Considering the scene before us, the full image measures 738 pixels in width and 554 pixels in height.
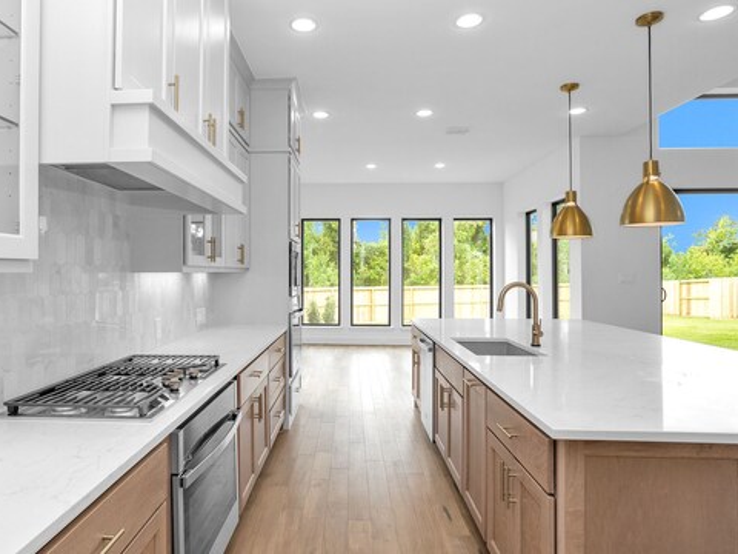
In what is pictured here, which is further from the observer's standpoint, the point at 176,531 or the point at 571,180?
the point at 571,180

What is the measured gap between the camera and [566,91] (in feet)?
14.2

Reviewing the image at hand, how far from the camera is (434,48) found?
344cm

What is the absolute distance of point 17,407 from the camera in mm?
1383

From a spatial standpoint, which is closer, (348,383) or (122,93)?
(122,93)

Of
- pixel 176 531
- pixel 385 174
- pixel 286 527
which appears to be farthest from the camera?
pixel 385 174

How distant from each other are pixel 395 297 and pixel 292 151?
495 cm

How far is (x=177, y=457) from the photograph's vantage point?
4.67ft

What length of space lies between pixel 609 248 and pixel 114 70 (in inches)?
220

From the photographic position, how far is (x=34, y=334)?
1614mm

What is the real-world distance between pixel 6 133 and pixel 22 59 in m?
0.21

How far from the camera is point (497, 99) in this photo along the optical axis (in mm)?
4513

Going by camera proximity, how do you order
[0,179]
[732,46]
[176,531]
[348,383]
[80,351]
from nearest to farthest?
1. [0,179]
2. [176,531]
3. [80,351]
4. [732,46]
5. [348,383]

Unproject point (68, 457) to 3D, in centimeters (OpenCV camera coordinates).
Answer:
(-68, 41, 109)

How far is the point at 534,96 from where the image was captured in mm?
4466

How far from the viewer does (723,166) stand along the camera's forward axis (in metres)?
5.90

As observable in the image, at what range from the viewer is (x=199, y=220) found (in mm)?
2675

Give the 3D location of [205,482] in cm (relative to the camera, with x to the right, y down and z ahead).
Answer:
(-56, 70, 168)

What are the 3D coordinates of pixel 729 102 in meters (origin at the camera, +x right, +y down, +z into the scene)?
(3.95, -1.93, 5.98)

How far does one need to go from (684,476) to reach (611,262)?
4.79m

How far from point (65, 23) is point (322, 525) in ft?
7.63

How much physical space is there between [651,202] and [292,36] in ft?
7.79

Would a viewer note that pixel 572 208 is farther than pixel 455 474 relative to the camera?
Yes
